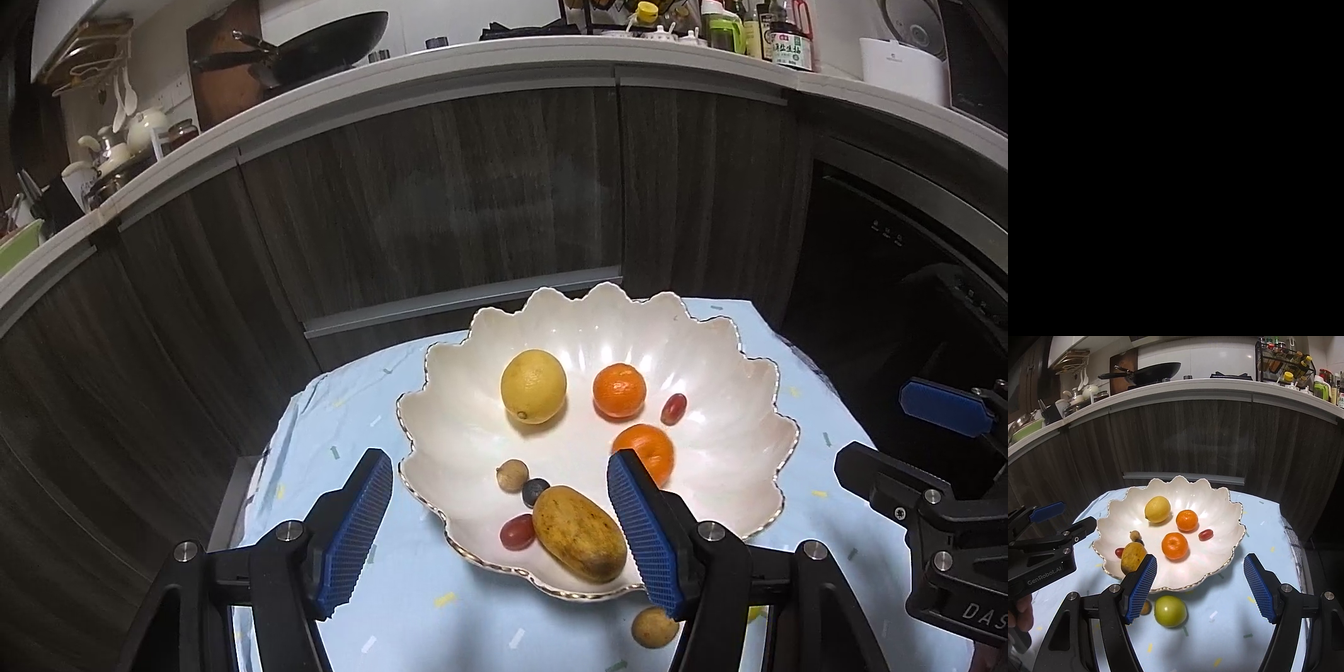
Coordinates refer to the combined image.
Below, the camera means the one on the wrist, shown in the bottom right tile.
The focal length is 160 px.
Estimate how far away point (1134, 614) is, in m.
0.07
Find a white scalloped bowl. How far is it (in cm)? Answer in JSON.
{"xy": [1213, 560], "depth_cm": 26.3}
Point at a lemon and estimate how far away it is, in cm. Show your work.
Location: (1157, 509)
Edges: (1157, 496), (1157, 523)
Span in the image = 523 - 496 = 27 px
Physical span ≈ 5.8 cm
Depth = focal length · physical span / span in the image = 160 · 5.8 / 27 = 34.4 cm
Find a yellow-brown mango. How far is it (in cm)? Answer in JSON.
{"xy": [1132, 558], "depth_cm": 23.1}
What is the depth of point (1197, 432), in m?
0.54
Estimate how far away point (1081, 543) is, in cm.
30.0
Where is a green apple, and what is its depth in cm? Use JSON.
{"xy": [1170, 611], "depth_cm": 17.4}
